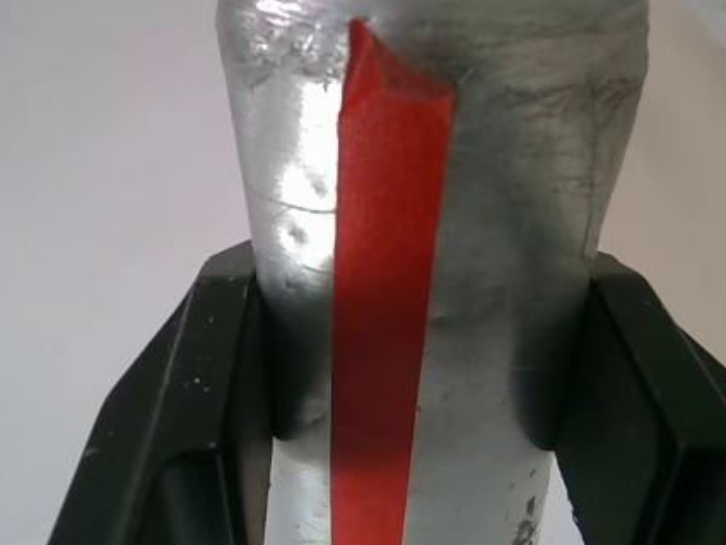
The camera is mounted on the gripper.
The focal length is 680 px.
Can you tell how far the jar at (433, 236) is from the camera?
It's about 2.5 inches away.
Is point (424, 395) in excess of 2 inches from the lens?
yes
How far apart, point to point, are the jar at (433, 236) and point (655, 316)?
approx 1.2 inches
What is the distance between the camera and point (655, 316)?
Somewhere near 3.0 inches.
